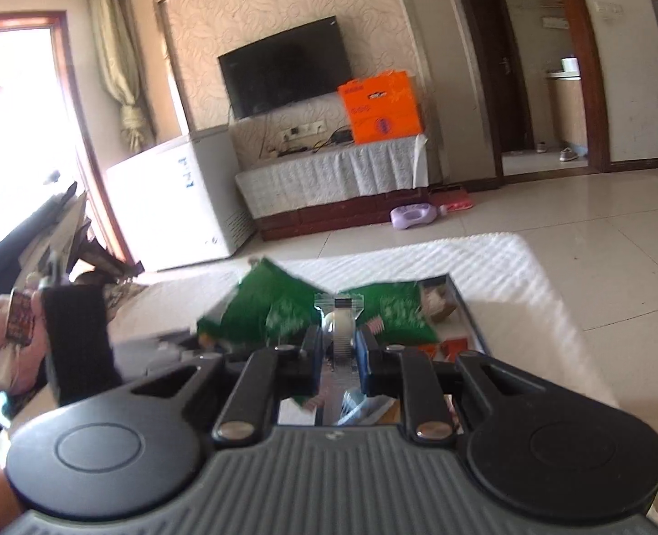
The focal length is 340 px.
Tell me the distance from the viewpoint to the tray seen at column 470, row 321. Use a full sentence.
In this image, the depth of the tray seen at column 470, row 321 is roughly 0.36 metres.
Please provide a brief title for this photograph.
Robotic Gripper in a Living Room
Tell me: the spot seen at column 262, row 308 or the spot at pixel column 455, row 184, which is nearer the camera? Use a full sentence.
In the depth comparison of the spot seen at column 262, row 308 and the spot at pixel column 455, row 184, the closer one is the spot seen at column 262, row 308.
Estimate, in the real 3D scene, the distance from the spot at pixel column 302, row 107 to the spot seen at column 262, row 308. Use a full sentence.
The distance of the spot at pixel column 302, row 107 from the spot seen at column 262, row 308 is about 2.35 metres.
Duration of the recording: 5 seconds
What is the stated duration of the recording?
The stated duration of the recording is 5 seconds.
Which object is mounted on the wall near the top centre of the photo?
It is a flat-screen television.
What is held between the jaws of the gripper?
A small item in clear packaging
